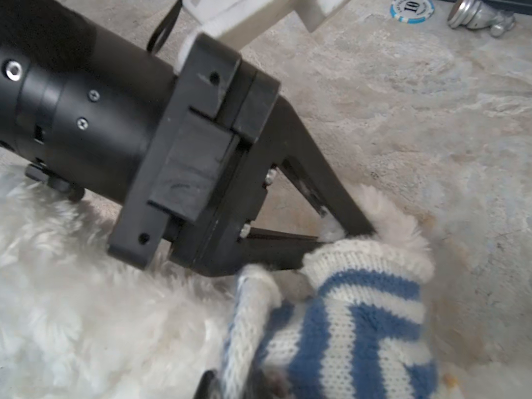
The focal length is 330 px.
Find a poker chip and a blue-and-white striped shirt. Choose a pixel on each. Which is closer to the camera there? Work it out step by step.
Poker chip: pixel (412, 8), depth ≈ 33.4 cm
Blue-and-white striped shirt: pixel (358, 342), depth ≈ 10.9 cm
Compare the depths: 10.9 < 33.4
Closer: blue-and-white striped shirt
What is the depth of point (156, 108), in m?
0.112
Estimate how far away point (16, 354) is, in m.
0.130
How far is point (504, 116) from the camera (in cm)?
26.6
